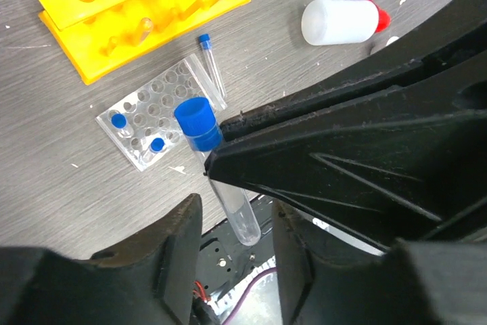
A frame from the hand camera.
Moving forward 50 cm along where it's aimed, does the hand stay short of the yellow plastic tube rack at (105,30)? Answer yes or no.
no
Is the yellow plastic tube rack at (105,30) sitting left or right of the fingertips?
left
